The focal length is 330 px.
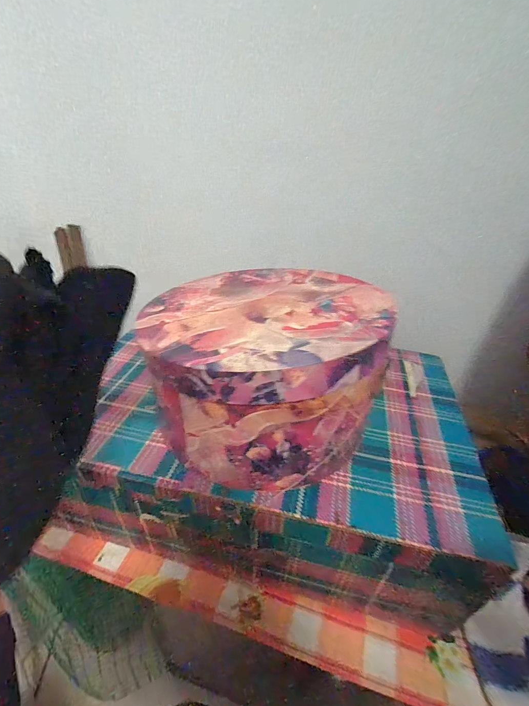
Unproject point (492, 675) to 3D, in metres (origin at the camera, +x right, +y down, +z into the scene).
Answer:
(0.289, 0.409, 0.390)

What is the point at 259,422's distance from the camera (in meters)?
0.329

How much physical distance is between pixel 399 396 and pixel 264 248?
0.552 m

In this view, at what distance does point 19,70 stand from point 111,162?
215mm

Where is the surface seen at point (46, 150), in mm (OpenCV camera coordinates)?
(-508, -469, 808)

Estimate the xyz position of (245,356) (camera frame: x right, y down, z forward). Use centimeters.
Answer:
(-1.8, 0.5, 31.8)

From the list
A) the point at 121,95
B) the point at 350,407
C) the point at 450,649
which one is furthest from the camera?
the point at 121,95

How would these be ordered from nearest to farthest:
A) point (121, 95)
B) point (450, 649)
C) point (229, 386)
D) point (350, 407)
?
1. point (229, 386)
2. point (350, 407)
3. point (450, 649)
4. point (121, 95)

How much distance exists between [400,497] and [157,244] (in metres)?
0.876

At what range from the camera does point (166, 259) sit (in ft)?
3.185

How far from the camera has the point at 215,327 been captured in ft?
1.274

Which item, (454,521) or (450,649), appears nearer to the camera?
(454,521)

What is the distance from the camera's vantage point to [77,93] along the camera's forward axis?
78.8 cm

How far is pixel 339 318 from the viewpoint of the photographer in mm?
386

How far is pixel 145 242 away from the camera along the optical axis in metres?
0.949

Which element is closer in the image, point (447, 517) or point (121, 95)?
point (447, 517)

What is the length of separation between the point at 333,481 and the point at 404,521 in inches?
3.51

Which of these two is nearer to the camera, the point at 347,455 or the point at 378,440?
the point at 347,455

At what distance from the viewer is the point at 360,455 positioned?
0.440 m

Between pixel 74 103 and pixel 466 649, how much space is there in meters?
1.248

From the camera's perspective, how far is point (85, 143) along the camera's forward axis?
32.65 inches

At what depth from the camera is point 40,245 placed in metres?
0.866

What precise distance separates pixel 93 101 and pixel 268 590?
3.479 ft
